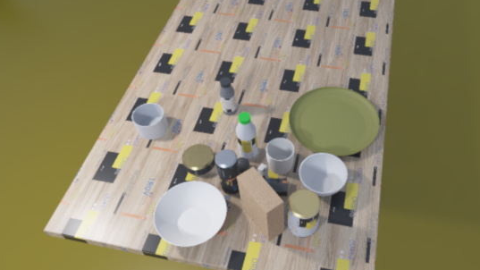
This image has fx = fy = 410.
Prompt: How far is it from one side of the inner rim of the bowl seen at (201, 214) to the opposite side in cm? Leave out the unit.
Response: 16.9

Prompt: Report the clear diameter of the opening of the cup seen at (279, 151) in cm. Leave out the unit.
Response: 7.0

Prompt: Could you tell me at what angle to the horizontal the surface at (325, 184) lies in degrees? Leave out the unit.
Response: 0

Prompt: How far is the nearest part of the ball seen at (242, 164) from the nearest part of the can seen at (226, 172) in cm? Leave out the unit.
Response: 1.0

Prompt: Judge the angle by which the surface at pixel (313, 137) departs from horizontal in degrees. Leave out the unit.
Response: 1

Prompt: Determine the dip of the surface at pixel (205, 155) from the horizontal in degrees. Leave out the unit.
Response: 0

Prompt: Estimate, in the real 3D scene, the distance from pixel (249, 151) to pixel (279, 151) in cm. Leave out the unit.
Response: 8.5

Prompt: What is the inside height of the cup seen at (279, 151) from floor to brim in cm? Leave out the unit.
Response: 6.9

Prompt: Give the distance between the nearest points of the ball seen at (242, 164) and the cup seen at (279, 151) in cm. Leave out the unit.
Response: 4.7

